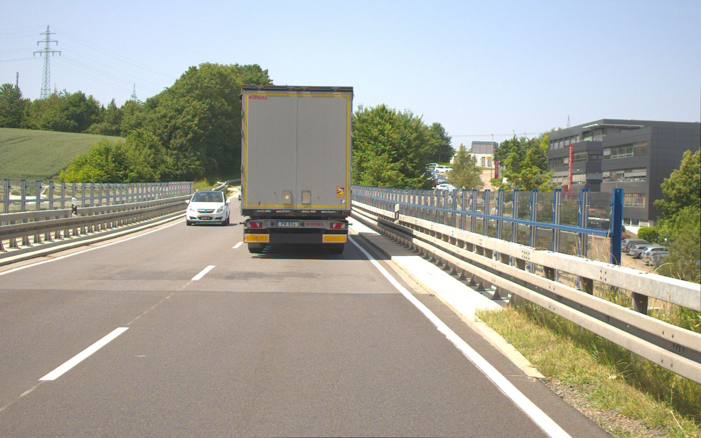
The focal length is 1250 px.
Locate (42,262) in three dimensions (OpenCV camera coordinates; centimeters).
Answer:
(-644, 100, 2633)

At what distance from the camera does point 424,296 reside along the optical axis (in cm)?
1923

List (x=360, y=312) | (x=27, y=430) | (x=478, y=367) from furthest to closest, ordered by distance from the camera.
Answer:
1. (x=360, y=312)
2. (x=478, y=367)
3. (x=27, y=430)

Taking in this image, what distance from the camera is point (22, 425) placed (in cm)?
832

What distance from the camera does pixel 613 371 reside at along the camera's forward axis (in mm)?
10531

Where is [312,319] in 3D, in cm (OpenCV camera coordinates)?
(-44, 128, 1544)

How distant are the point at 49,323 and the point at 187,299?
148 inches

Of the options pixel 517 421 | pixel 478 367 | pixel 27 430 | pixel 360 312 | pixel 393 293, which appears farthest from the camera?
pixel 393 293

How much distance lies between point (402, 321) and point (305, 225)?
1316 cm

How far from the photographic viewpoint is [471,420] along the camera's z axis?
341 inches

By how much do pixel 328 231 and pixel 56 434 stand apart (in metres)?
21.7

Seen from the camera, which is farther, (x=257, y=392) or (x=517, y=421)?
(x=257, y=392)

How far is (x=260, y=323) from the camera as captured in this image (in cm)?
1489

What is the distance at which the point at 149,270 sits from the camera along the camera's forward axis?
24.1m

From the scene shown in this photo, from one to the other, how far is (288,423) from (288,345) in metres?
4.32

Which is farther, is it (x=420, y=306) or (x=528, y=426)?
(x=420, y=306)

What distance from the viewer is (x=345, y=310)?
1667 centimetres

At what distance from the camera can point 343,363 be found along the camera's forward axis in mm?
11553

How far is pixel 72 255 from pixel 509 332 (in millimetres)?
17330

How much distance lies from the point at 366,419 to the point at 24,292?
36.9ft

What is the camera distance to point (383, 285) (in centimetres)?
2149

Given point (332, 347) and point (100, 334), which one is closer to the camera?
point (332, 347)

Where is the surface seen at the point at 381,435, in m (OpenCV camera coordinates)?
(0.21, 1.42, 8.07)
